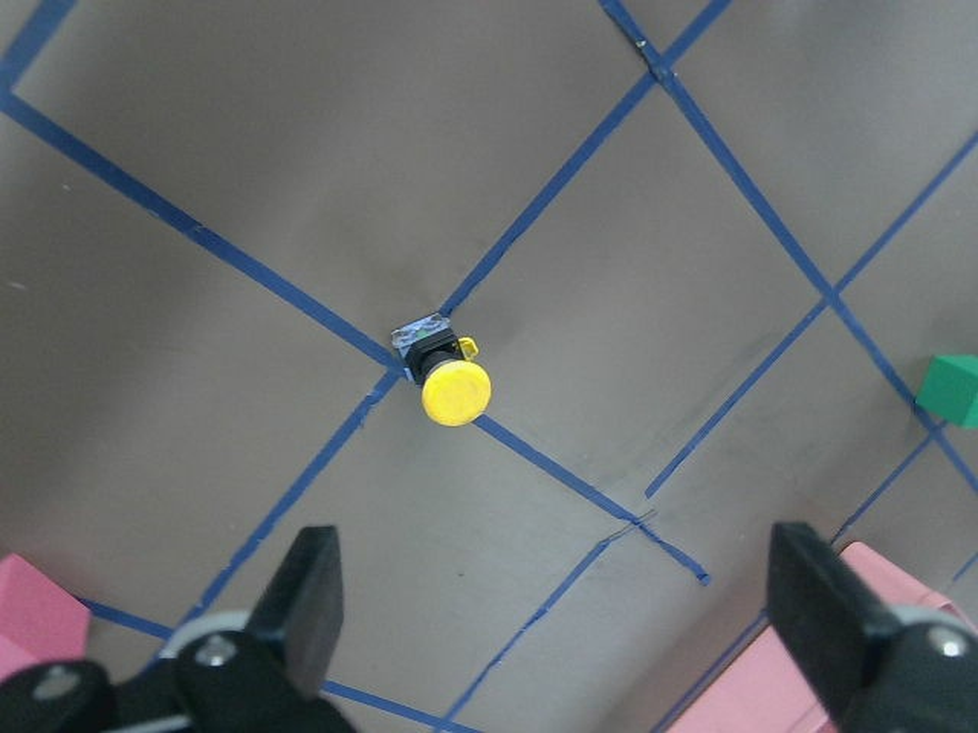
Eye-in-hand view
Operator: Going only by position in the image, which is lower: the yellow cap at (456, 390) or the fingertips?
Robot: The fingertips.
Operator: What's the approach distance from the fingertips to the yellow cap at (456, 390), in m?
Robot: Approx. 0.22 metres.
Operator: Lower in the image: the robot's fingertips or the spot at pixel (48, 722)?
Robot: The spot at pixel (48, 722).
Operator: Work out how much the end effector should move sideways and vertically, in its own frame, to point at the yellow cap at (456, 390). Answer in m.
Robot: 0.04 metres left, then 0.02 metres down.
